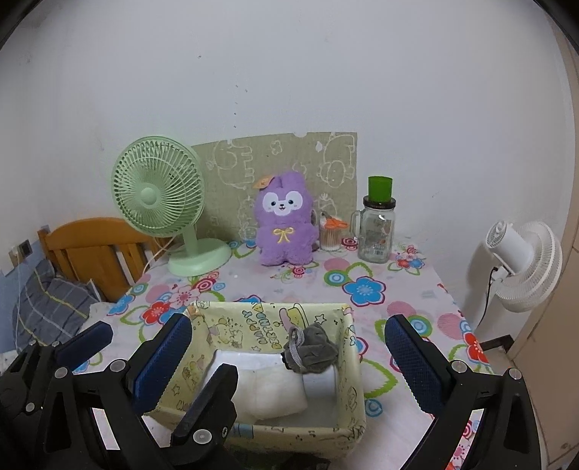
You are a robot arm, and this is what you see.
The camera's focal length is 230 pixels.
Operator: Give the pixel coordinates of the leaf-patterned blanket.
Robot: I can't tell, because I don't see any leaf-patterned blanket.
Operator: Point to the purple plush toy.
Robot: [284, 219]
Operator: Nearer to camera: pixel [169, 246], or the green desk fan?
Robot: The nearer one is the green desk fan.
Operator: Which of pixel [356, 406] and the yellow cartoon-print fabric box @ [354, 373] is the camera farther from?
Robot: The yellow cartoon-print fabric box @ [354, 373] is more distant.
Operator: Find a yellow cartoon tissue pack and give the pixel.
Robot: I'd need a view that shows the yellow cartoon tissue pack, and this one doesn't.
